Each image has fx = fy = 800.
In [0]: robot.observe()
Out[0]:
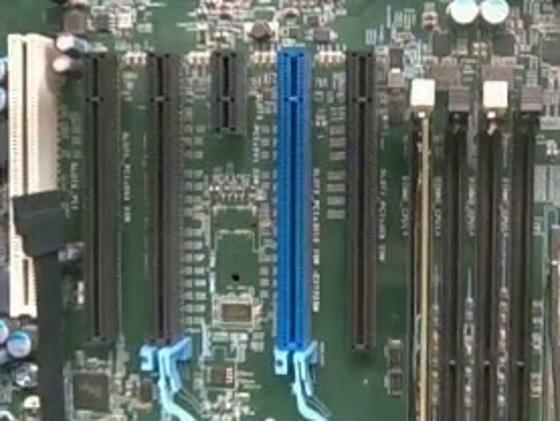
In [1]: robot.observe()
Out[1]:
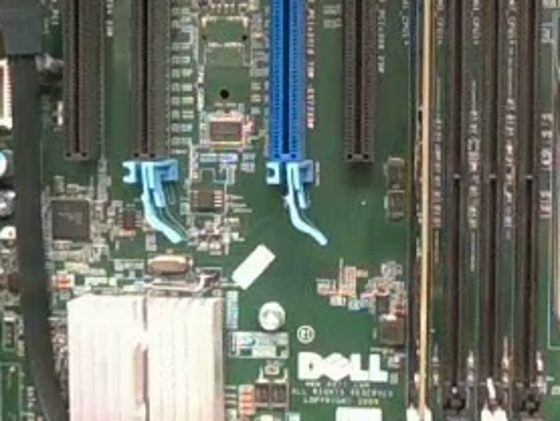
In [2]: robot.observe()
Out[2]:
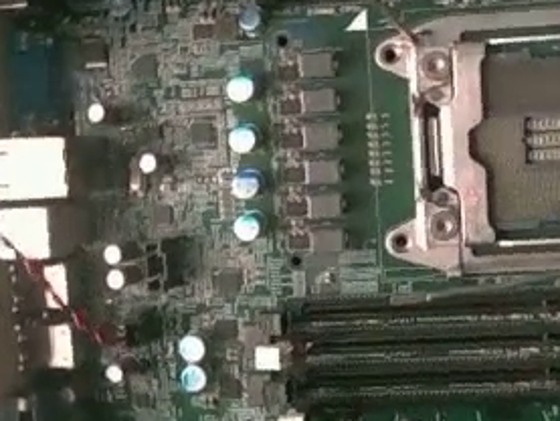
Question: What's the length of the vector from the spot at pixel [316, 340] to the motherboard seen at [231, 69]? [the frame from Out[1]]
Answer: 8.4 centimeters

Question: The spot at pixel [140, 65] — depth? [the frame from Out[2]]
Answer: 24.8 centimeters

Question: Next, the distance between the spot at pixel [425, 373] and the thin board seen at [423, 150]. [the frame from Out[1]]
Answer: 6.4 centimeters

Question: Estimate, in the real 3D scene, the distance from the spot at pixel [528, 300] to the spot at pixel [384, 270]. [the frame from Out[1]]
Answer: 4.2 centimeters

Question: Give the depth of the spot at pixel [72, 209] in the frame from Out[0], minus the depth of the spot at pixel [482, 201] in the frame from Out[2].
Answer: 3.4 centimeters

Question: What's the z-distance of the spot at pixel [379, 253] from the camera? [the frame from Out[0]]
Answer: 24.5 centimeters

